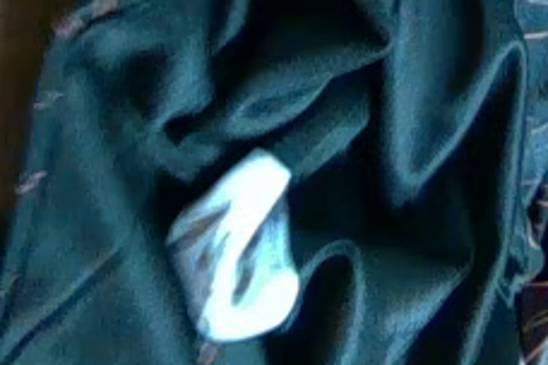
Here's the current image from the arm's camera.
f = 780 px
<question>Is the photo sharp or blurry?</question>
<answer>The photo is rather blurry, with little fine detail.</answer>
<question>What does the small pale tag near (243, 250) measure across? A rough figure will do. Reply in plain English.</question>
<answer>The span of the small pale tag near (243, 250) from edge to edge is 24 mm.</answer>
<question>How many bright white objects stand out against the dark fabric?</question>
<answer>There is one bright white object.</answer>
<question>What's the biggest dimension of the small pale tag near (243, 250)? A rough figure will do. Reply in plain English.</question>
<answer>The real-world length of the small pale tag near (243, 250) comes to approximately 34 mm.</answer>
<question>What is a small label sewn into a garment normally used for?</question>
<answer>Showing brand, size or care details</answer>
